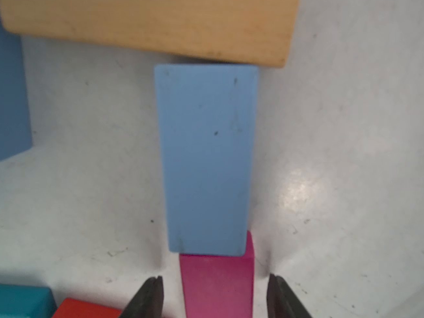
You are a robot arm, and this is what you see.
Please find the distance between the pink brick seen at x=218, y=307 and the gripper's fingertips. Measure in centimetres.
1.0 cm
